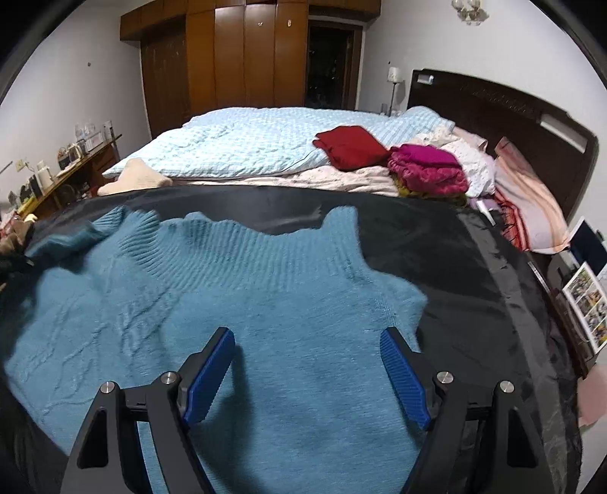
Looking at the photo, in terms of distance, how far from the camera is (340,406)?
0.093 metres

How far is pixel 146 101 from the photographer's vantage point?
2.323 metres

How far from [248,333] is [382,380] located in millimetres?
76

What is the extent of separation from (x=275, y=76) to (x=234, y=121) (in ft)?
5.942

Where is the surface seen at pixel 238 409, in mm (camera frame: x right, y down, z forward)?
(-33, 68, 94)

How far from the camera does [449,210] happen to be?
0.294 metres

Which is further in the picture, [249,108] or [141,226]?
[249,108]

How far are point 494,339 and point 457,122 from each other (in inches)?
65.66

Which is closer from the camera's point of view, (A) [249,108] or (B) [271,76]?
(A) [249,108]

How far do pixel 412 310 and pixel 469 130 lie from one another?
160.8 cm

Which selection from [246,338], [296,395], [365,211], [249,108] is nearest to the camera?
[296,395]

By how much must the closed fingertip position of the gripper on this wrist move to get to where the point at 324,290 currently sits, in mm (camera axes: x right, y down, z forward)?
(9, -23, 15)

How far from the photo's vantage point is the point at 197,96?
2.188 metres

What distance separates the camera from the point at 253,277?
161 mm

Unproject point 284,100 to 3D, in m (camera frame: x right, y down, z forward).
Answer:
(-0.299, -2.152, 2.442)

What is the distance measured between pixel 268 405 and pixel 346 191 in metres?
0.280

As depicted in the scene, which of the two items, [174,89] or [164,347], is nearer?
[164,347]

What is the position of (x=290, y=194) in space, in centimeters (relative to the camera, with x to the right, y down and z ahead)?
(-2.3, -9.6, 29.5)

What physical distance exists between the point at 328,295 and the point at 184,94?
3.847 meters

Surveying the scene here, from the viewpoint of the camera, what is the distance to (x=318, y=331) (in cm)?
12.3

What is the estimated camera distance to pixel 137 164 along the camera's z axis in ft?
1.999

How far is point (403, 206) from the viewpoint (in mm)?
287

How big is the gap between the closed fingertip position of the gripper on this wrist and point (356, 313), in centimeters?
2.9

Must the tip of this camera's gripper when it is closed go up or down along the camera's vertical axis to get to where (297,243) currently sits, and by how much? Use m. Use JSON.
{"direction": "up", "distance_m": 0.056}

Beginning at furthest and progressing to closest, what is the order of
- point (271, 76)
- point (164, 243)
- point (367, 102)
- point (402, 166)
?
point (367, 102)
point (271, 76)
point (402, 166)
point (164, 243)

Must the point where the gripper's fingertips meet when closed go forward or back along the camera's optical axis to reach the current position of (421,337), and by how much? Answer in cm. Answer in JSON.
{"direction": "forward", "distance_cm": 3.2}

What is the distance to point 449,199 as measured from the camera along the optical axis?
64.7 centimetres
